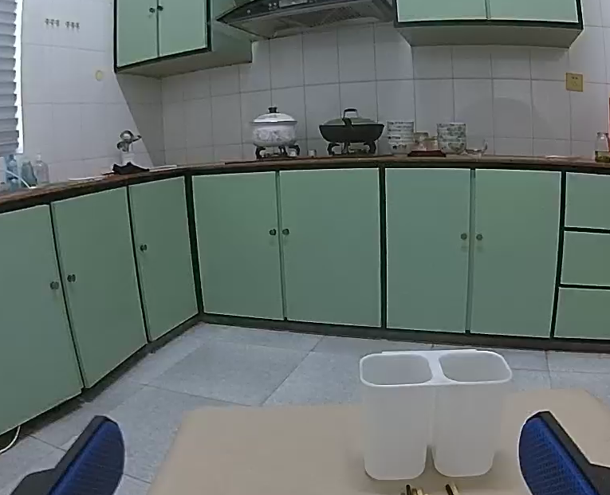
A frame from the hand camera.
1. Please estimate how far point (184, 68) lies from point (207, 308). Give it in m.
1.378 m
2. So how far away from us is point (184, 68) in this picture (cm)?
264.3 cm
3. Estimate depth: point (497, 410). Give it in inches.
17.3 in
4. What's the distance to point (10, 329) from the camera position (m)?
1.340 m
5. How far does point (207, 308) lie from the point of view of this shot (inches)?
95.2 in
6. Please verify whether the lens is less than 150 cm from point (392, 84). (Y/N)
N
